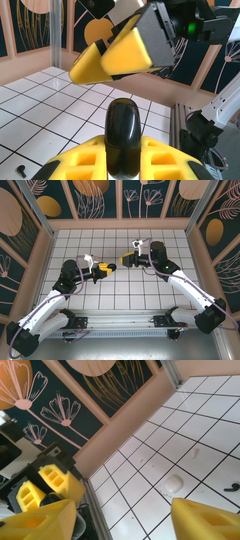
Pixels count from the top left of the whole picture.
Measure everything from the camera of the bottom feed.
How far in the gripper's pointing direction does the earbud @ column 233, row 489 lie beyond the fingertips? Answer in inches. Leave out the unit. Answer: 7.5
gripper to the earbud @ column 233, row 489: go left or go right? Answer: right
